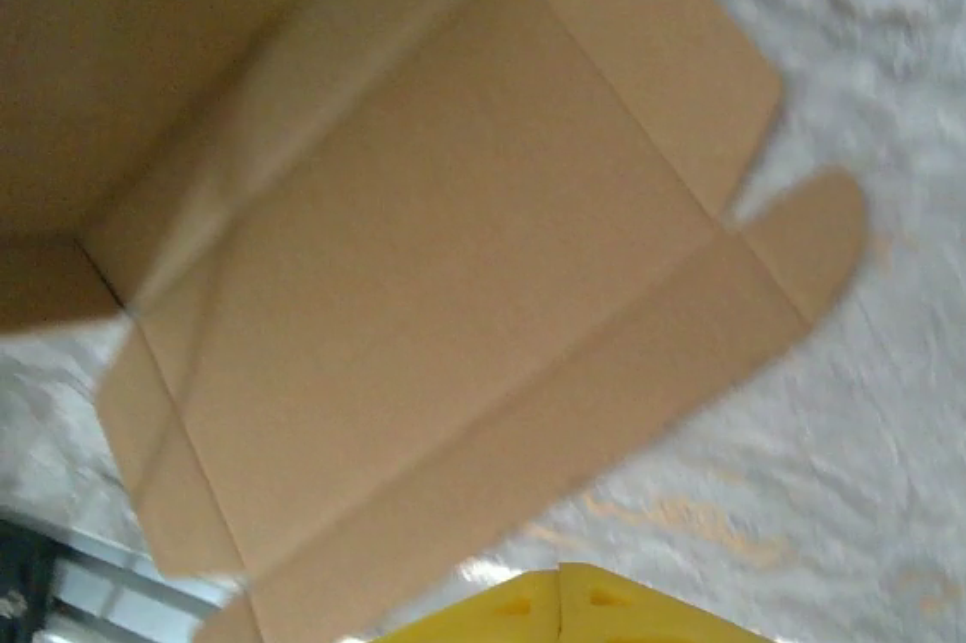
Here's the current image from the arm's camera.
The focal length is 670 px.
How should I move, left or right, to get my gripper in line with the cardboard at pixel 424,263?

left

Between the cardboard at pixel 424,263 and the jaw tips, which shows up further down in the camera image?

the jaw tips

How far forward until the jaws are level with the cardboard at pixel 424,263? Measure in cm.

21.3

